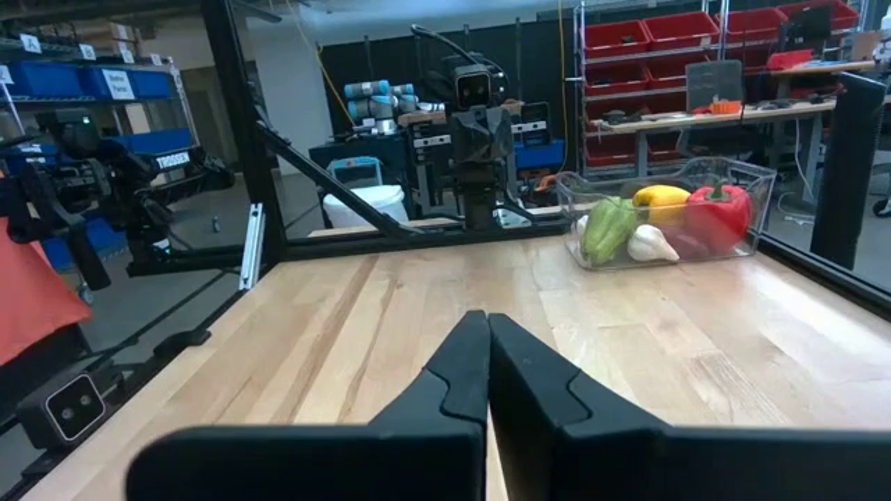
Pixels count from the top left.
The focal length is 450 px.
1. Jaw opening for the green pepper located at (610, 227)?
0.055m.
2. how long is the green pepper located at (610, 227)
0.092m.
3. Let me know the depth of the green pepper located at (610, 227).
0.593m.
